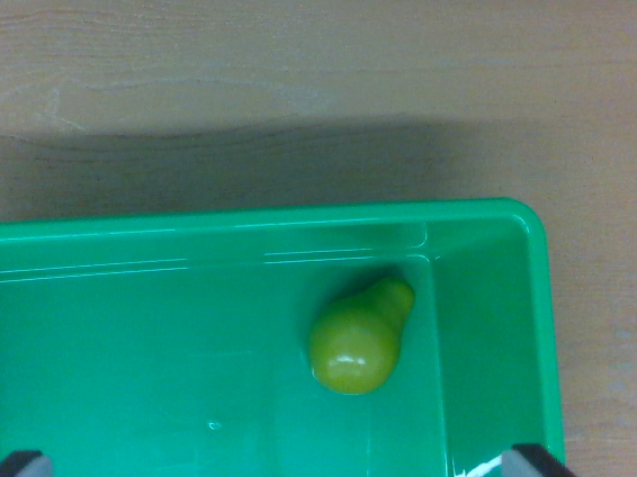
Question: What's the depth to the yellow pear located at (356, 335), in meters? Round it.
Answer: It's roughly 0.46 m from the lens.

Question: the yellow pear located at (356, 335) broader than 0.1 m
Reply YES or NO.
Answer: NO

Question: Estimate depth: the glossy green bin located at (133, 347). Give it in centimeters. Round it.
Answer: I'd say 50 cm.

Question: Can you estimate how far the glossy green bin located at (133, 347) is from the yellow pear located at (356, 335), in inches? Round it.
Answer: 7 in

